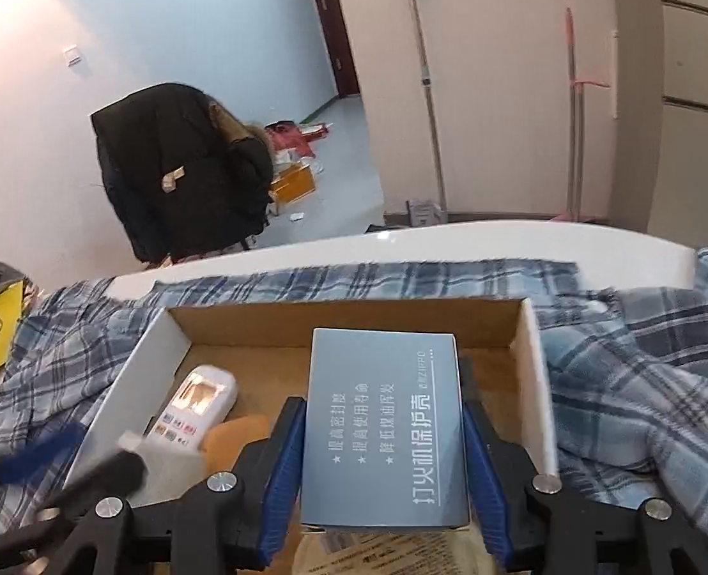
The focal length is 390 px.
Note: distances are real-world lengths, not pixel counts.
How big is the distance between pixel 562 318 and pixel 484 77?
4.134 ft

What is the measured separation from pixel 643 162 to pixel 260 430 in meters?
1.161

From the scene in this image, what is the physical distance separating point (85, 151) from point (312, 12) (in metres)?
3.004

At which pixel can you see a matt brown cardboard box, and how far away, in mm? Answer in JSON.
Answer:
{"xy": [531, 366], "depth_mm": 164}

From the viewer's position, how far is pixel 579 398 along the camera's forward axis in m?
0.164

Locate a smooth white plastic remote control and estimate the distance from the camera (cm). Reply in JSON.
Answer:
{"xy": [192, 407], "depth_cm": 21.4}

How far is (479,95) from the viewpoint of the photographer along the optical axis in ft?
3.990

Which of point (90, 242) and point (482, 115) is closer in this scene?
point (482, 115)

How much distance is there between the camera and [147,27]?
166.5 cm

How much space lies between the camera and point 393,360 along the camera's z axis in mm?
119

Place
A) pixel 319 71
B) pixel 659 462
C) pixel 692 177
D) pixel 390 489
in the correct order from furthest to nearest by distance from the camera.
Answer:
pixel 319 71, pixel 692 177, pixel 659 462, pixel 390 489

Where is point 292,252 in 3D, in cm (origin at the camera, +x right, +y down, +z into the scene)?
(-5.7, -3.3, 35.7)

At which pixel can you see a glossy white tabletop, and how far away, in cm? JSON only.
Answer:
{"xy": [508, 241], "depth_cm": 30.0}

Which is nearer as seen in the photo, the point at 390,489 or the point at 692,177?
the point at 390,489

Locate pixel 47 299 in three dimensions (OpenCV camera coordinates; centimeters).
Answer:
(-42.1, 1.0, 41.7)

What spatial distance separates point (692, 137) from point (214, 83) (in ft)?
8.593

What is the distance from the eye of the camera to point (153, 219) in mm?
1331

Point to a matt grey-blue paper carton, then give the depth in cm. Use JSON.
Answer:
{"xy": [384, 423], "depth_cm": 10.5}

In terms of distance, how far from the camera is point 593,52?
3.136 feet

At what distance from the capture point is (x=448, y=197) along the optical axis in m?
1.521

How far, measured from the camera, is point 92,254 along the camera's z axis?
1.603 metres
